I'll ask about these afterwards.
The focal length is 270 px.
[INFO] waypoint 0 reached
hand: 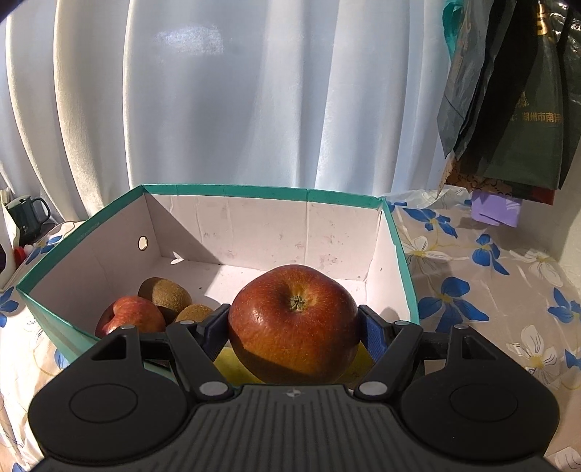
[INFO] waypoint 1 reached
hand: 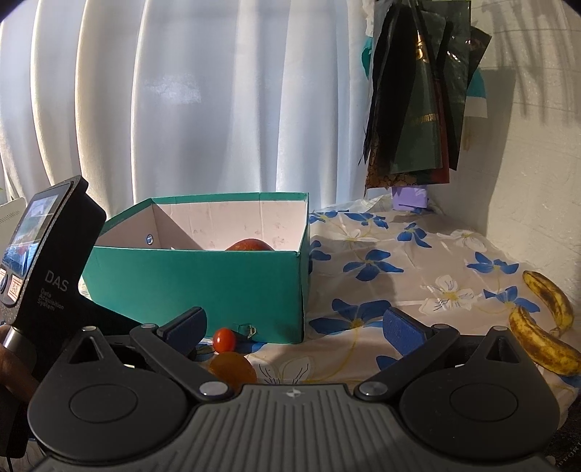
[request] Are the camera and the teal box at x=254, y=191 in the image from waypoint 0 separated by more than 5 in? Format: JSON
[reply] {"estimate": true}
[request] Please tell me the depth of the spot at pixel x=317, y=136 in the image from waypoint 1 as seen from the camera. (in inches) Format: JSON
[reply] {"estimate_in": 23.1}
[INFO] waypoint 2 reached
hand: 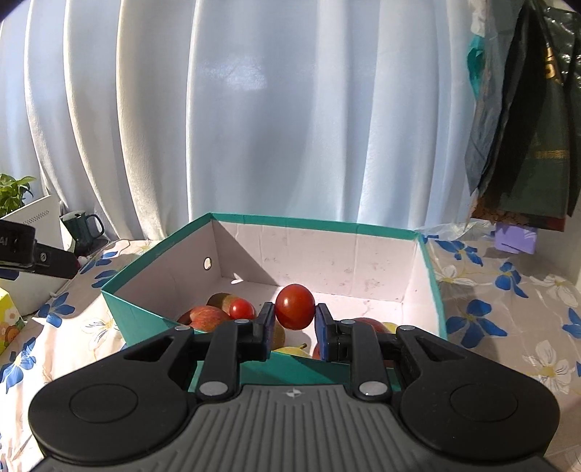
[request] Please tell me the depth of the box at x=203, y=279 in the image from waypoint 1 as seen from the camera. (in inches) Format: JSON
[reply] {"estimate_in": 9.6}
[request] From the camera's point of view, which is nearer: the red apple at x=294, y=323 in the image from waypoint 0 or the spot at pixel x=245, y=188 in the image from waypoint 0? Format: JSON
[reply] {"estimate": "red apple at x=294, y=323 in the image from waypoint 0"}
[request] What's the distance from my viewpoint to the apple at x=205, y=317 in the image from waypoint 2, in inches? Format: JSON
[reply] {"estimate_in": 9.7}
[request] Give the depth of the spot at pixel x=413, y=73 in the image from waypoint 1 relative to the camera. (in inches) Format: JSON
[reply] {"estimate_in": 13.2}
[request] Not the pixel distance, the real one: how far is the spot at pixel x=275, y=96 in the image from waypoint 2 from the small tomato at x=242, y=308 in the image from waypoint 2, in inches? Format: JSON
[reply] {"estimate_in": 14.4}
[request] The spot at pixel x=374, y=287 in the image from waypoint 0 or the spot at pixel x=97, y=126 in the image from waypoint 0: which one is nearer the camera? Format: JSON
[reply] {"estimate": "spot at pixel x=374, y=287 in the image from waypoint 0"}
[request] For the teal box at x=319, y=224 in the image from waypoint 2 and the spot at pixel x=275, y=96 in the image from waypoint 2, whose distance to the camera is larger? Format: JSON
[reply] {"estimate": "spot at pixel x=275, y=96 in the image from waypoint 2"}
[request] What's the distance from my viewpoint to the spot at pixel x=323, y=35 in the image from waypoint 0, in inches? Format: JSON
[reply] {"estimate_in": 13.3}
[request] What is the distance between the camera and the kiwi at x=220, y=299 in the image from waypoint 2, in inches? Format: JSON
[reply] {"estimate_in": 12.1}
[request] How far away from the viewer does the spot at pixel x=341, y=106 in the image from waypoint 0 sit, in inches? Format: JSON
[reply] {"estimate_in": 16.0}
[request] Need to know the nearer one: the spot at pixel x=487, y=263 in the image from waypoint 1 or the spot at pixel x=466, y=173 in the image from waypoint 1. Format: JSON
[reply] {"estimate": "spot at pixel x=487, y=263 in the image from waypoint 1"}
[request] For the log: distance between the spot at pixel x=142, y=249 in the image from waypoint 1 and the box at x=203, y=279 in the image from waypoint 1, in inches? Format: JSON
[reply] {"estimate_in": 2.8}
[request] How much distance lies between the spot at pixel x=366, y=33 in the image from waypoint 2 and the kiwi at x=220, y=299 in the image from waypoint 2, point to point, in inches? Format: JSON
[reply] {"estimate_in": 19.9}
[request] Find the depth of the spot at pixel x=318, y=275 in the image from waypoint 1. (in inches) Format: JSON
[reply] {"estimate_in": 15.6}
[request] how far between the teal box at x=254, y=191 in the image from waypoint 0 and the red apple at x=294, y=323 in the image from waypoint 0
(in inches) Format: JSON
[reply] {"estimate_in": 7.7}
